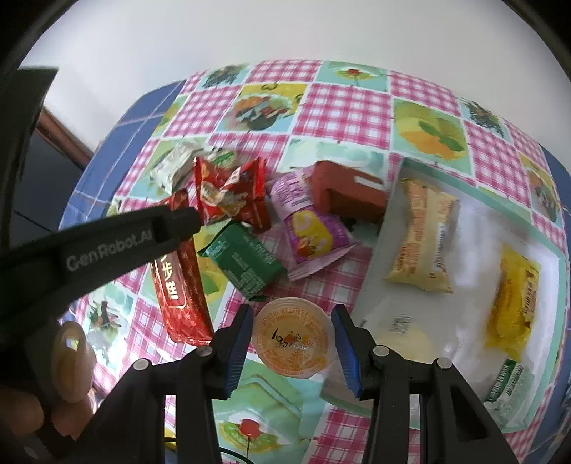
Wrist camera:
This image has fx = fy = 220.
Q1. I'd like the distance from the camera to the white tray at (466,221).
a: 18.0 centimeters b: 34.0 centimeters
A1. a

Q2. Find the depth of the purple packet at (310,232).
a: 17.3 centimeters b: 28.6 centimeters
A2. a

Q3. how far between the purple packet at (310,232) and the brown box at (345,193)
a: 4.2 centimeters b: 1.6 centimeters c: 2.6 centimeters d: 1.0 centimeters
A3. a

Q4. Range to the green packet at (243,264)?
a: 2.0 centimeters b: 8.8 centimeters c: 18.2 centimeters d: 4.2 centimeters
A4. c

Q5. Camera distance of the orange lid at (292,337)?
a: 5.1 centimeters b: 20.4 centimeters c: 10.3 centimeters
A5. c

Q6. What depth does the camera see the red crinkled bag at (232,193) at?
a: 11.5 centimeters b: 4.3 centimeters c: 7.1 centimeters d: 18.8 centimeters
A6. d

